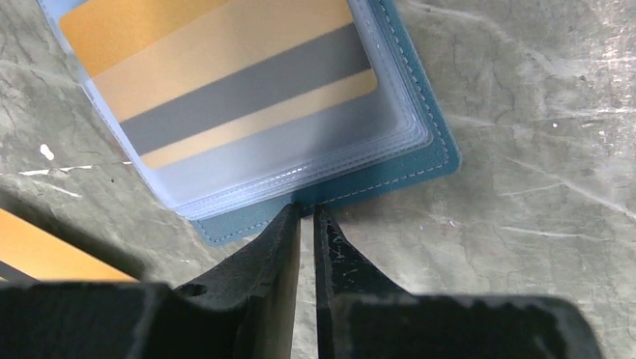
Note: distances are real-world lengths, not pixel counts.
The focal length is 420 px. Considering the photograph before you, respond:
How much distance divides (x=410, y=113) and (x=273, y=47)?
0.04 m

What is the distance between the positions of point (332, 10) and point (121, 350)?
0.10m

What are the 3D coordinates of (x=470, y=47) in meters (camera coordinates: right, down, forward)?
(0.042, -0.036, 0.113)

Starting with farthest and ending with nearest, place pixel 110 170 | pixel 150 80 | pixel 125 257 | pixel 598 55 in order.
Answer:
1. pixel 125 257
2. pixel 110 170
3. pixel 150 80
4. pixel 598 55

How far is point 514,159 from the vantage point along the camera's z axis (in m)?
0.12

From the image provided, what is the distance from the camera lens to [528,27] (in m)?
0.11

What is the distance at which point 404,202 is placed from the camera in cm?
14.2

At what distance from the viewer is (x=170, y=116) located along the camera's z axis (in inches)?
5.23

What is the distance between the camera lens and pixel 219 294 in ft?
0.24

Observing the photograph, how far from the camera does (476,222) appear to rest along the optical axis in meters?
0.14

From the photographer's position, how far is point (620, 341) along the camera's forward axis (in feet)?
0.48

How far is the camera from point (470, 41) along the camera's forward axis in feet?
0.37

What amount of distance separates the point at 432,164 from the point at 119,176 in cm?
12.4

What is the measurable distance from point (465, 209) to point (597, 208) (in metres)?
0.04

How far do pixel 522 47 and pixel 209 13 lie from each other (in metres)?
0.09

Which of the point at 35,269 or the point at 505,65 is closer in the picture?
the point at 505,65

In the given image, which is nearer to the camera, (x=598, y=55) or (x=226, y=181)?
(x=598, y=55)

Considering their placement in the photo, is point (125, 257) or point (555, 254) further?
point (125, 257)

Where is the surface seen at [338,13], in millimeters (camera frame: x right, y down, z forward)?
(6, -44, 109)

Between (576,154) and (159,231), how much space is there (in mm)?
158

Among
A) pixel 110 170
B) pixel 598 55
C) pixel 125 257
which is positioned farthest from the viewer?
pixel 125 257

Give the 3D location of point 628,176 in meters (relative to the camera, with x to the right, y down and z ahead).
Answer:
(0.090, -0.001, 0.119)

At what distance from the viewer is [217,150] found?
5.36 inches
